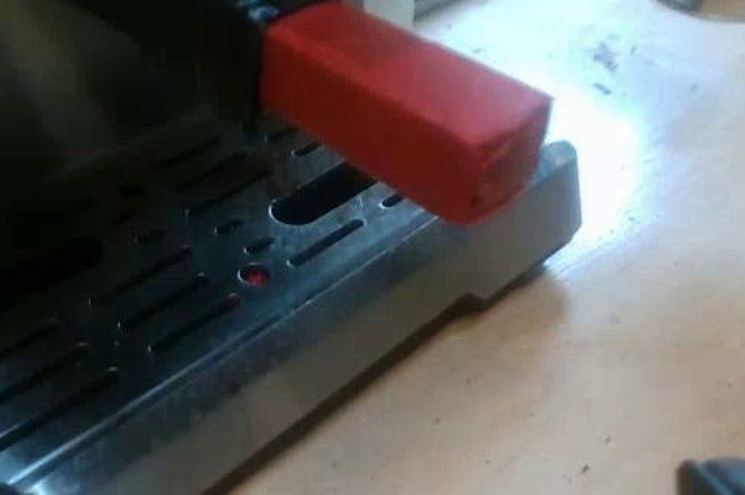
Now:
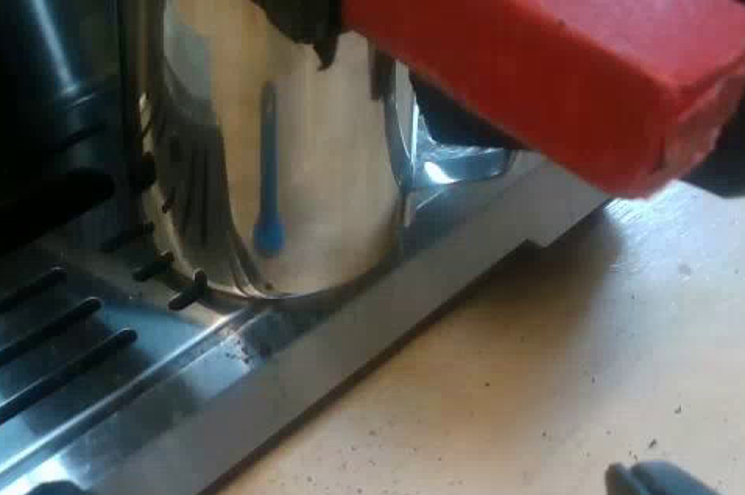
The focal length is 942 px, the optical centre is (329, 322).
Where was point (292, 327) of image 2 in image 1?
[256, 367]
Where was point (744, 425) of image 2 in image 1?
[666, 453]
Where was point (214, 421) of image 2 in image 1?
[188, 447]
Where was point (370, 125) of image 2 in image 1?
moved
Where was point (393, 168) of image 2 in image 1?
moved
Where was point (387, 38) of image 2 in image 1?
[296, 118]
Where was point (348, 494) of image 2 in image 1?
out of view
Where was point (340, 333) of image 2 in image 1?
[300, 373]
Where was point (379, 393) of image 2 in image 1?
[341, 430]
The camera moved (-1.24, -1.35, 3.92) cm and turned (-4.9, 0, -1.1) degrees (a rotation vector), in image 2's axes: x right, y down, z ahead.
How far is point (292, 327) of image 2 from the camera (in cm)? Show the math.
Match in image 1: (256, 367)
Lens distortion: small
Without the rotation = (256, 367) rotated by (4.9, 0, 1.1) degrees = (256, 285)
Shift in y = 285 - 327 = -42 px
Pixels from centre = 285 - 322 = -37 px
Depth = (focal length * move down - pixels from centre * move ahead) / shift = (942 * (-1.35) - (-37) * 3.92) / (-42) = (-1271.7 - (-145.04)) / (-42) = -1126.66 / (-42) = 26.8 cm
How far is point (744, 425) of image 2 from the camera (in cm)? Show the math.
Match in image 1: (666, 453)
Lens distortion: small
Without the rotation = (666, 453) rotated by (4.9, 0, 1.1) degrees = (661, 378)
Shift in x = 661 - 744 = -83 px
Pixels from centre = 661 - 329 = 332 px
Depth = (focal length * move right - pixels from centre * move ahead) / shift = (942 * (-1.24) - 332 * 3.92) / (-83) = (-1168.08 - 1301.44) / (-83) = -2469.52 / (-83) = 29.8 cm
